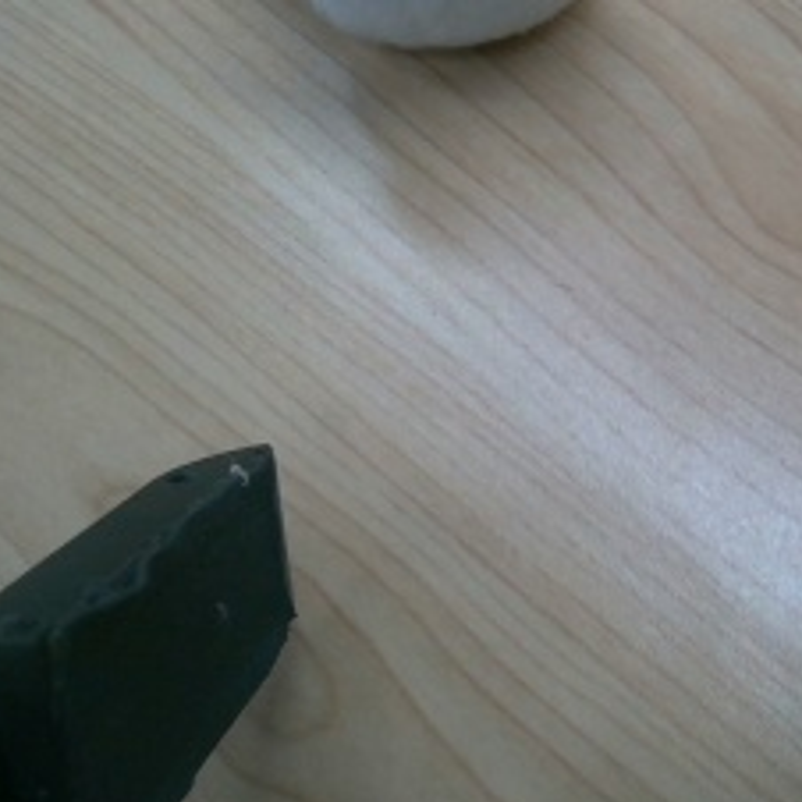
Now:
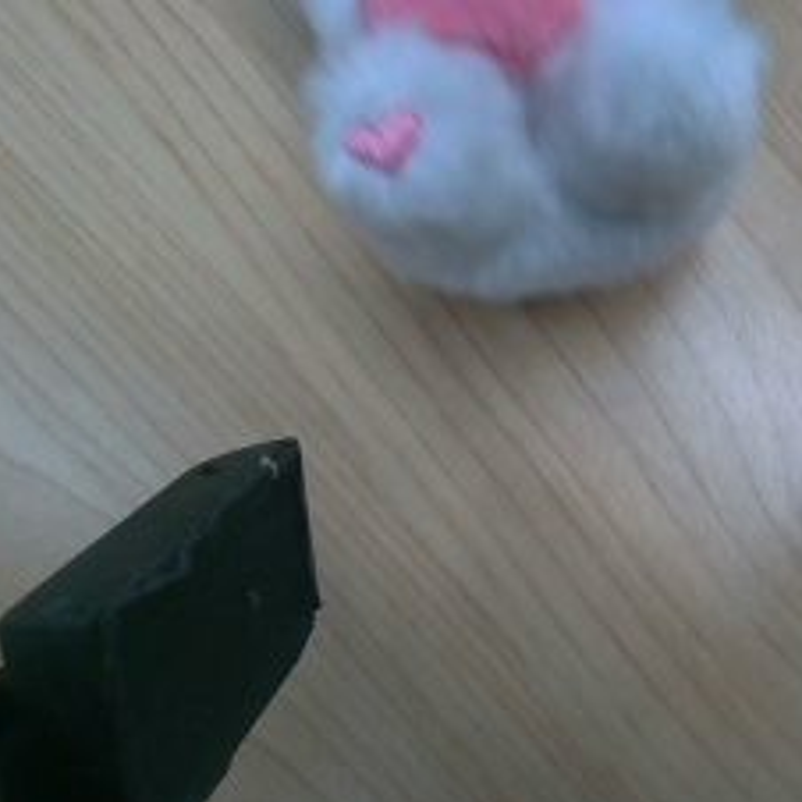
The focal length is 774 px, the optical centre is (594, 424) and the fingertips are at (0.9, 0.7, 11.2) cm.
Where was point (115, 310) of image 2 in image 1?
[47, 139]
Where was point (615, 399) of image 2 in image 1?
[599, 191]
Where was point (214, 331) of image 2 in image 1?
[152, 148]
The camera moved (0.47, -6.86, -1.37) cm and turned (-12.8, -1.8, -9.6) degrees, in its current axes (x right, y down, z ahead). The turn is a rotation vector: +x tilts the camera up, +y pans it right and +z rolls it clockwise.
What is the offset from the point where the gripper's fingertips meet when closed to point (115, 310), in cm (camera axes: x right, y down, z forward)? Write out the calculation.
In image 1: (47, 139)
Lens distortion: small
With the camera's turn undone = (47, 139) rotated by (12.8, 1.8, 9.6) degrees = (90, -169)
Disparity in y = -169 - 310 = -479 px
Pixels from centre = -169 - 424 = -593 px
Depth = (focal length * move down - pixels from centre * move ahead) / disparity = (774 * (-6.86) - (-593) * (-1.37)) / (-479) = (-5309.64 - 812.41) / (-479) = -6122.05 / (-479) = 12.8 cm
Right of the camera = (x - centre x) * depth / focal length = (115 - 594) * 12.8 / 774 = -7.9 cm
Down from the camera = (y - centre y) * depth / focal length = (310 - 424) * 12.8 / 774 = -1.9 cm
From the fingertips = (right, down, depth) - fingertips = (-7.9, -1.9, 12.8) - (0.9, 0.7, 11.2) = (-8.8, -2.6, 1.6) cm
If I closed now, would that point be between the fingertips? no
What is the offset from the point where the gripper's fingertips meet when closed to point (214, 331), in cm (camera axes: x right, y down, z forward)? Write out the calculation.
In image 1: (152, 148)
Lens distortion: small
With the camera's turn undone = (152, 148) rotated by (12.8, 1.8, 9.6) degrees = (203, -140)
Disparity in y = -140 - 331 = -471 px
Pixels from centre = -140 - 424 = -564 px
Depth = (focal length * move down - pixels from centre * move ahead) / disparity = (774 * (-6.86) - (-564) * (-1.37)) / (-471) = (-5309.64 - 772.68) / (-471) = -6082.32 / (-471) = 12.9 cm
Right of the camera = (x - centre x) * depth / focal length = (214 - 594) * 12.9 / 774 = -6.3 cm
Down from the camera = (y - centre y) * depth / focal length = (331 - 424) * 12.9 / 774 = -1.6 cm
From the fingertips = (right, down, depth) - fingertips = (-6.3, -1.6, 12.9) - (0.9, 0.7, 11.2) = (-7.2, -2.3, 1.7) cm
If I closed now, would that point be between the fingertips? no
